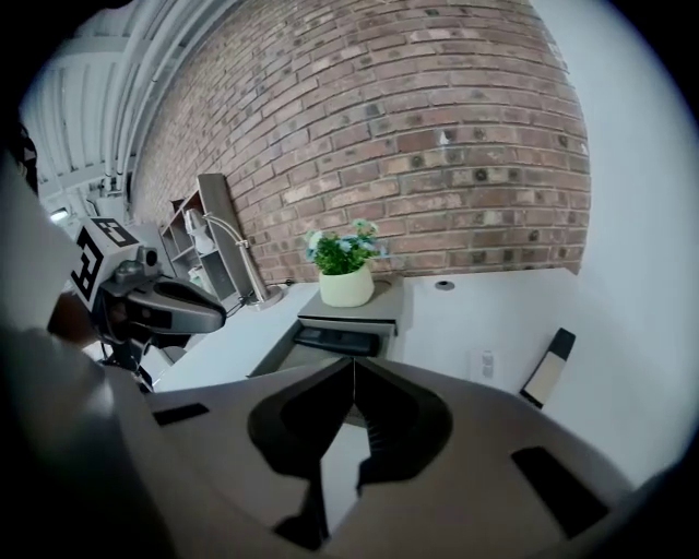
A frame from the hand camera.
1. How far is the spot at pixel (415, 211) from me, looking through this camera?
17.5 in
2. Depth of the spot at pixel (487, 370) from the viewer?
7.9 in
3. How far does the camera sit from the spot at pixel (505, 292)?
13.6 in
4. Camera-to-spot at pixel (285, 262) range?
27.0 in
5. Is distance camera to the spot at pixel (342, 182) smaller than 39 in?
yep
6. Say the depth of the spot at pixel (299, 204).
21.5 in
7. Let me know the depth of the spot at pixel (332, 280).
13.9 in
